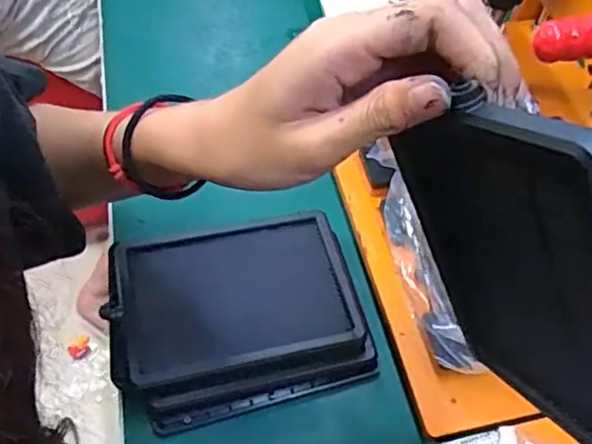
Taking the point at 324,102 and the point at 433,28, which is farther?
the point at 324,102

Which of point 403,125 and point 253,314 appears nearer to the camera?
point 403,125

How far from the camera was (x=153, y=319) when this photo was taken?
422 millimetres

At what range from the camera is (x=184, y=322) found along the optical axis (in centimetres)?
42.4

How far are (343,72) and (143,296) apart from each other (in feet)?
0.887

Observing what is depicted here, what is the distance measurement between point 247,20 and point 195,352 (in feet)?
1.366

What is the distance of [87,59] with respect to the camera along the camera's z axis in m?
0.969

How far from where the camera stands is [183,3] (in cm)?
70.2

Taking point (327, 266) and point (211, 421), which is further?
point (327, 266)

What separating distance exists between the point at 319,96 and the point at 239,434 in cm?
27.8

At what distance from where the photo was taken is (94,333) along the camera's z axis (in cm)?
119.8

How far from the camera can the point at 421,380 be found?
43.0cm

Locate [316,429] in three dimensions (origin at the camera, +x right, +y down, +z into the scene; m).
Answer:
(0.015, 0.145, 0.426)

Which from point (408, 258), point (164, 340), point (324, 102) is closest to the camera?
point (324, 102)

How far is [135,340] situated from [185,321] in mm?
35

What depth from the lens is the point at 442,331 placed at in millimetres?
415

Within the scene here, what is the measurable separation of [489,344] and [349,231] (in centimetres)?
20.6

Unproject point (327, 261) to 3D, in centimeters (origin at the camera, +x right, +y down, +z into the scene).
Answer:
(2.4, 3.0, 46.5)

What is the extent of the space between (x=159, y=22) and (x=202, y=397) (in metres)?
0.445

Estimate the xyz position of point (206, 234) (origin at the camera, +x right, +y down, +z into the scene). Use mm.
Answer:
(-69, 9, 473)

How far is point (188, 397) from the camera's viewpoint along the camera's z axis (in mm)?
416

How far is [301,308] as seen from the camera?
439mm

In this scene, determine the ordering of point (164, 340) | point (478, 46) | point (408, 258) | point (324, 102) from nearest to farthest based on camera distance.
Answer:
point (478, 46) → point (324, 102) → point (164, 340) → point (408, 258)
